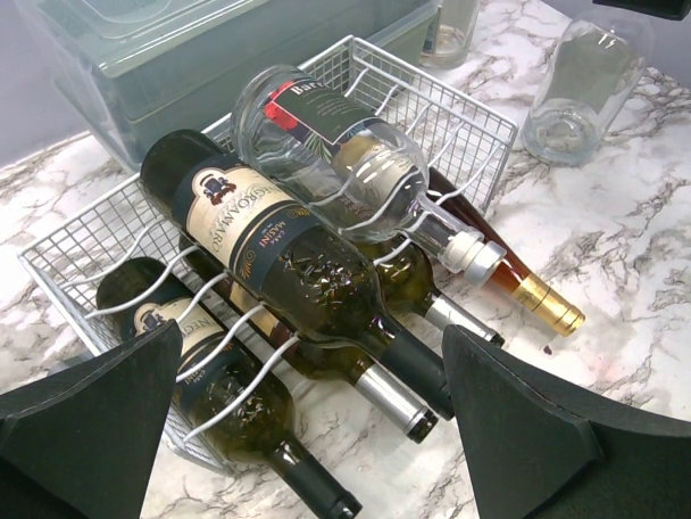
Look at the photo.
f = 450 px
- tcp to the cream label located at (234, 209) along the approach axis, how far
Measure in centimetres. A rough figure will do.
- I'd say 15 centimetres.
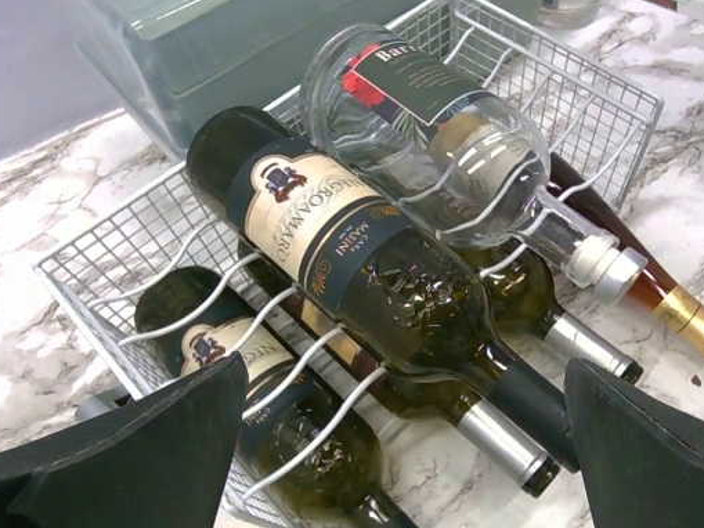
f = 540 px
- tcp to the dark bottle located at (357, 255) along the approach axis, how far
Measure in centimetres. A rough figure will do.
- I'd say 12 centimetres.
